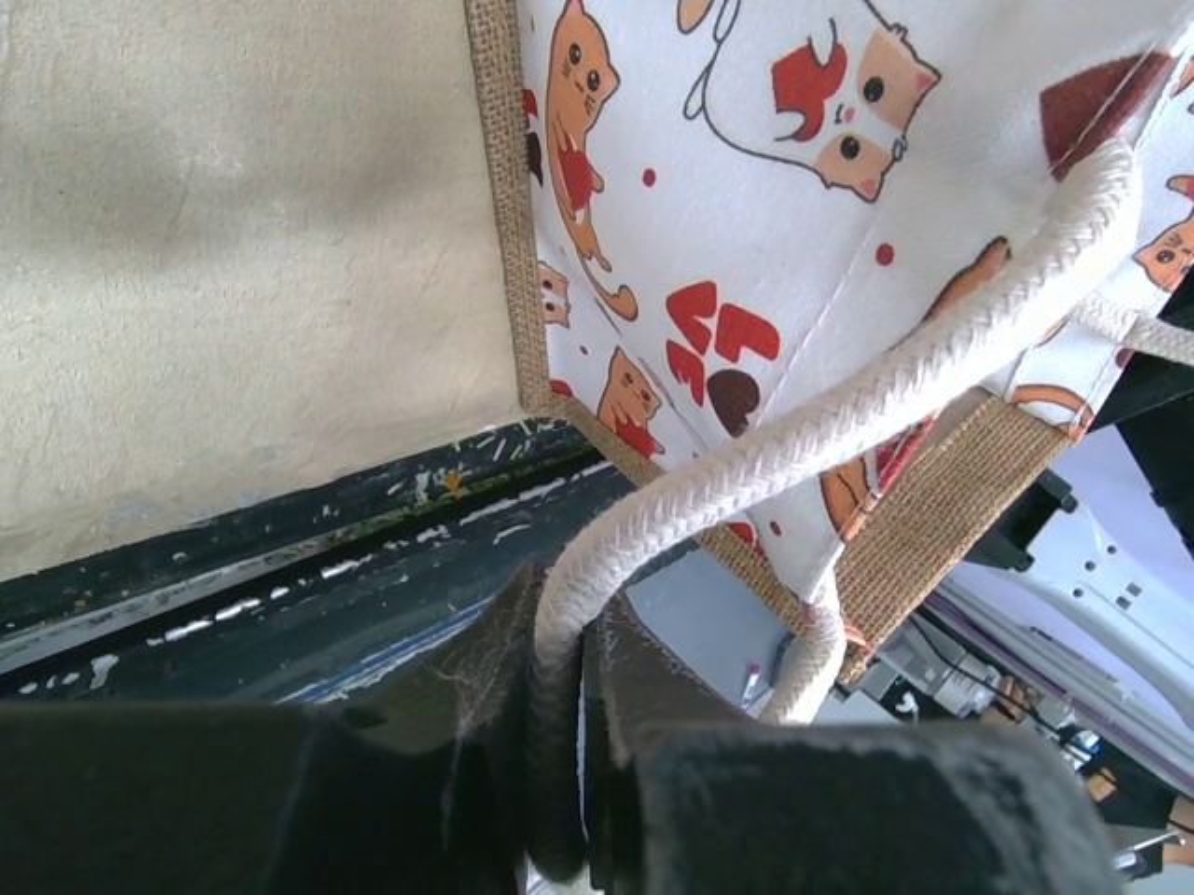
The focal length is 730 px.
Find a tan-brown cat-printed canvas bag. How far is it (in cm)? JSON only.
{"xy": [760, 196], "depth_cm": 13.1}
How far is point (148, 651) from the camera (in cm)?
21.8
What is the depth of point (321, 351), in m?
0.205
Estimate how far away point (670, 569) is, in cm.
47.8
